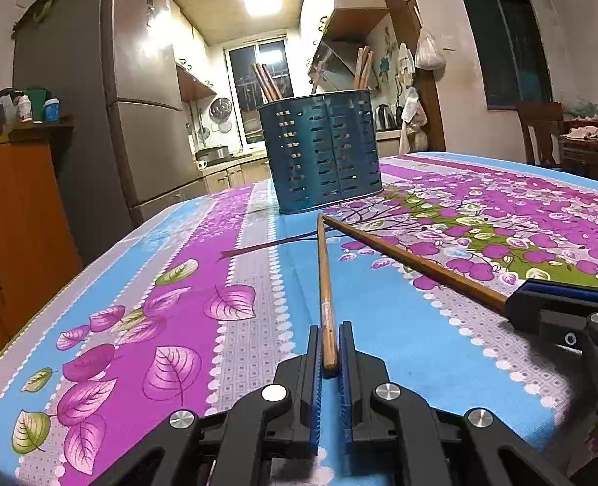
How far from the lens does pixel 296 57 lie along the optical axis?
3298 millimetres

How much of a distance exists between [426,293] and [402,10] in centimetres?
191.3

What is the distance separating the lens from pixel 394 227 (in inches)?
10.31

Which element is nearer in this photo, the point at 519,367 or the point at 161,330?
the point at 519,367

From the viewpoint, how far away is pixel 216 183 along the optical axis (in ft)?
6.574

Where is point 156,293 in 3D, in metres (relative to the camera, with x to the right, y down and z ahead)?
(-0.122, 0.042, 0.235)

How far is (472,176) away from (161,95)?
3.871ft

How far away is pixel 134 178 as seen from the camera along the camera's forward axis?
847mm

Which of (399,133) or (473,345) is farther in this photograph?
(399,133)

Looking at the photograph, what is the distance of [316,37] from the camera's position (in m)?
2.129

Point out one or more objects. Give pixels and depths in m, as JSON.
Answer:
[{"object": "blue holder", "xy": [324, 154], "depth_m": 0.359}, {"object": "bench", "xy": [182, 302], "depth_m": 0.208}]

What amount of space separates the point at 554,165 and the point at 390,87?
1.306 meters

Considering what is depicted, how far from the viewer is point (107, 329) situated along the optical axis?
0.189m

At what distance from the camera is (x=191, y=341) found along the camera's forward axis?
6.25 inches

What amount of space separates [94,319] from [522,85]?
8.033 feet

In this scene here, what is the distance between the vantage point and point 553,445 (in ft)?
0.171

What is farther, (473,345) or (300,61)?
(300,61)

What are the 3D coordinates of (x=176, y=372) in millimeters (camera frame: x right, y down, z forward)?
(-63, 64, 134)
